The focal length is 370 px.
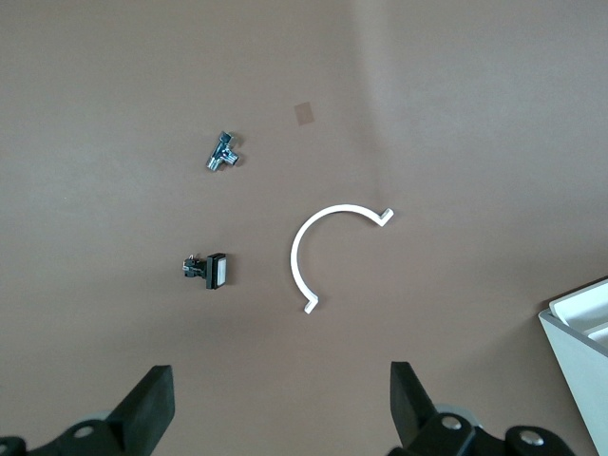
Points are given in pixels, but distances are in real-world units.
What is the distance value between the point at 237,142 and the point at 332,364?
37.3 cm

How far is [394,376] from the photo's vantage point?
140mm

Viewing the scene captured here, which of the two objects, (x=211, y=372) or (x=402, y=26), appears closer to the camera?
(x=402, y=26)

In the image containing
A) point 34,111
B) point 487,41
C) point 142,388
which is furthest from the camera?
point 34,111

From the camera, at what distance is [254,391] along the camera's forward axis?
1.950ft

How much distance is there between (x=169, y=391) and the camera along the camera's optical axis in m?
0.147

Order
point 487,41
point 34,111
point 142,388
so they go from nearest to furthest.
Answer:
1. point 142,388
2. point 487,41
3. point 34,111

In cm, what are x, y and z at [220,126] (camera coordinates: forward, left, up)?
(54.4, 12.7, 15.6)

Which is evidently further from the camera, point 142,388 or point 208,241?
point 208,241

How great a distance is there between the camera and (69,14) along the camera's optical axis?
0.534 meters

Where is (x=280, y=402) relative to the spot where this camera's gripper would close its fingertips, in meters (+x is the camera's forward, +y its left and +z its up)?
(0.430, 0.032, -0.214)

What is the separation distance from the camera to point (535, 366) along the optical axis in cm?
56.8

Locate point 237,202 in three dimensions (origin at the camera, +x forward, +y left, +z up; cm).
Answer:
(55.7, 10.4, 4.4)

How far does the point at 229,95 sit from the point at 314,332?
1.253 ft

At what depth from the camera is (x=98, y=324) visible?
59.2cm

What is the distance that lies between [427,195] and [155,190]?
411 millimetres

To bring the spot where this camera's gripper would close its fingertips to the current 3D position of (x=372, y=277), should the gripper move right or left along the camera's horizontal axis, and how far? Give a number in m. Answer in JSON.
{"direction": "right", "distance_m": 0.111}

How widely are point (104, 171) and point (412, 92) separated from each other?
475 mm

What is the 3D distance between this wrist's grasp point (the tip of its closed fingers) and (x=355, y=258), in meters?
0.405

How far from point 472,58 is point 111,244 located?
0.605 metres

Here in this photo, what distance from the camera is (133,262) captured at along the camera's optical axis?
57.6 cm

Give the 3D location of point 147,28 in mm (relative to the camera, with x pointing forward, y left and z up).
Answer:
(531, 232, 296)

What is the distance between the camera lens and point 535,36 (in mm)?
509

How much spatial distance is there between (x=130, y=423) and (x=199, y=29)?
0.552 meters

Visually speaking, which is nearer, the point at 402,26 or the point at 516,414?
the point at 402,26

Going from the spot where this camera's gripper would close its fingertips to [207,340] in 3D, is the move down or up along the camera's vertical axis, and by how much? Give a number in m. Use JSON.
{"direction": "down", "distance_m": 0.111}

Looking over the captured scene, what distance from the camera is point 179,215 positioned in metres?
0.564
